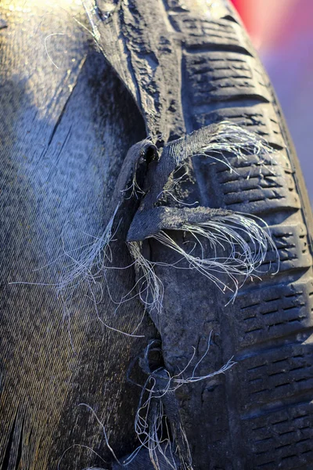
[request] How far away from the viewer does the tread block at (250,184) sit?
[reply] 29.1 cm
